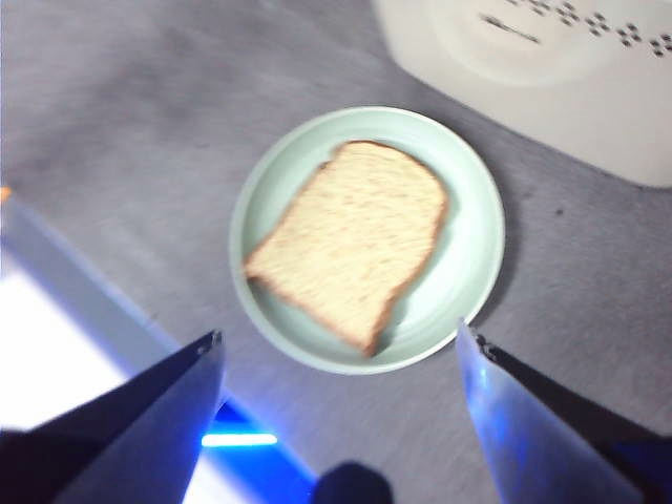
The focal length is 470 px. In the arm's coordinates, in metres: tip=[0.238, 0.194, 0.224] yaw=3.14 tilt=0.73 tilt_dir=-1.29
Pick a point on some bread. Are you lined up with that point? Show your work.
Bread: at (352, 240)
Going straight down, the gripper lands at: (414, 383)
Gap right in the picture ~ -0.040 m
Gap up in the picture ~ 0.100 m
Picture right, in the arm's axes = (cos(yaw), sin(yaw)) = (cos(3.14), sin(3.14)) = (-1.000, 0.002)
Picture up, in the arm's axes = (-sin(yaw), cos(yaw)) = (-0.002, -1.000)
Move = gap right * picture right + gap up * picture up = -0.040 * (-1.000, 0.002) + 0.100 * (-0.002, -1.000) = (0.040, -0.100) m
New position = tip + move = (0.238, 0.194) + (0.040, -0.100) = (0.278, 0.094) m
Length of the move = sqrt(0.040**2 + (-0.100)**2) = 0.108 m
Lined up (within 0.02 m)? 0.108 >= 0.02, so no
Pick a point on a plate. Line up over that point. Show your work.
Plate: at (471, 236)
Going straight down, the gripper lands at: (414, 383)
Gap right in the picture ~ 0.046 m
Gap up in the picture ~ 0.099 m
Picture right, in the arm's axes = (cos(yaw), sin(yaw)) = (cos(3.14), sin(3.14)) = (-1.000, 0.002)
Picture up, in the arm's axes = (-sin(yaw), cos(yaw)) = (-0.002, -1.000)
Move = gap right * picture right + gap up * picture up = 0.046 * (-1.000, 0.002) + 0.099 * (-0.002, -1.000) = (-0.046, -0.099) m
New position = tip + move = (0.238, 0.194) + (-0.046, -0.099) = (0.192, 0.095) m
Length of the move = sqrt((-0.046)**2 + (-0.099)**2) = 0.109 m
Lined up before moving (within 0.02 m)? 0.109 >= 0.02, so no
